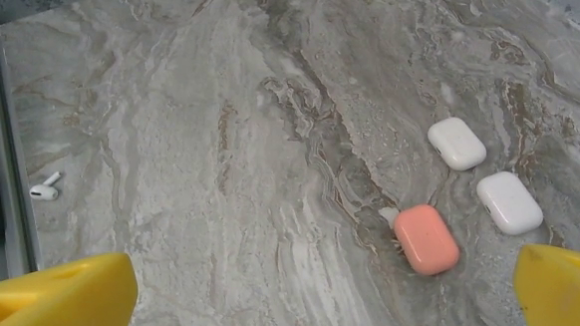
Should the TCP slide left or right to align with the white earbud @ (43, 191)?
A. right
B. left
B
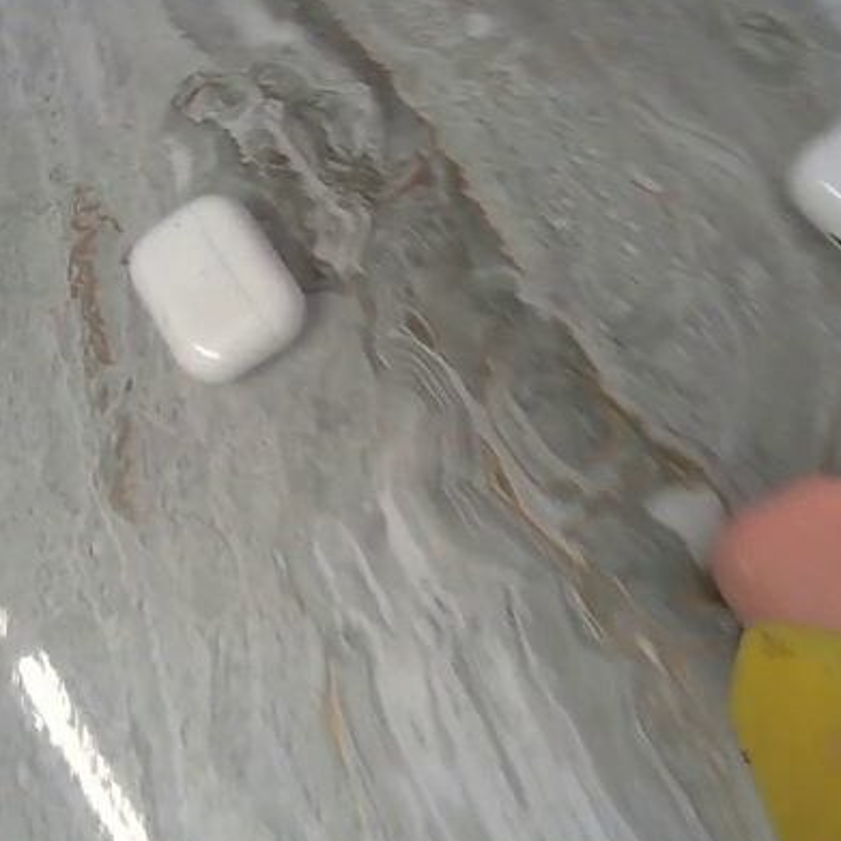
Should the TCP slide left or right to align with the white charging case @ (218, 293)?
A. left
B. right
A
